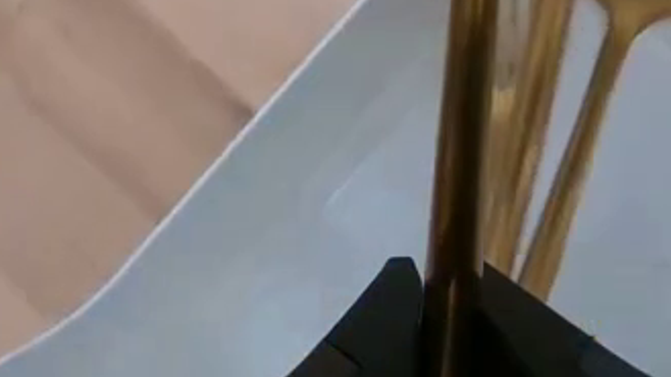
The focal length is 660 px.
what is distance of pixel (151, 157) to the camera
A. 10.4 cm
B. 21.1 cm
B
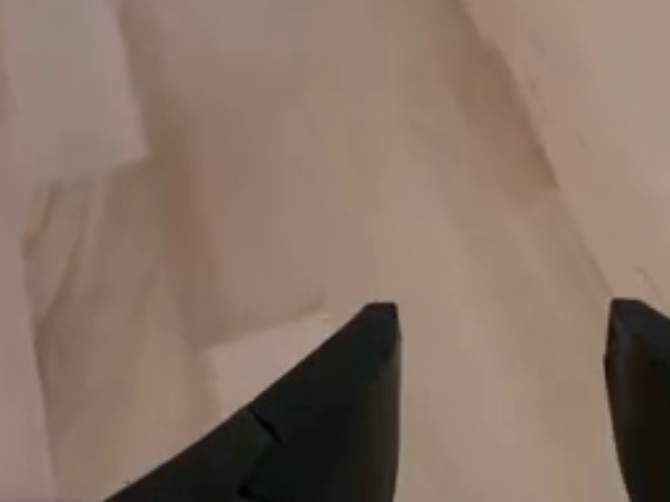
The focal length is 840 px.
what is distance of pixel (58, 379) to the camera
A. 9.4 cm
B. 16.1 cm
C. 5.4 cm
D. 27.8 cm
D
